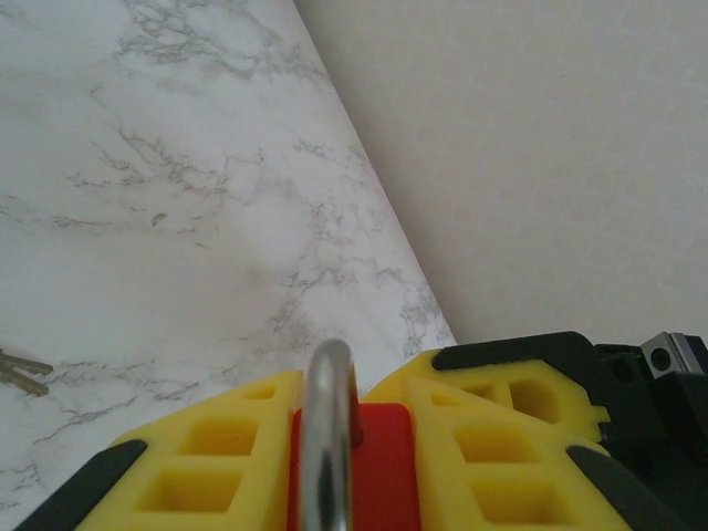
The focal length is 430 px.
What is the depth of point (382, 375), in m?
0.435
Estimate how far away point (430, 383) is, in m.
0.086
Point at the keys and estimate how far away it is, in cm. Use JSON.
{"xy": [19, 377], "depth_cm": 18.0}
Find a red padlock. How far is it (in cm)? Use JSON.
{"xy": [382, 470], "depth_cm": 7.1}
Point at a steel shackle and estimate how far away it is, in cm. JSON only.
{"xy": [329, 433], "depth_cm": 5.7}
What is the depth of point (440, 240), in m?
0.685
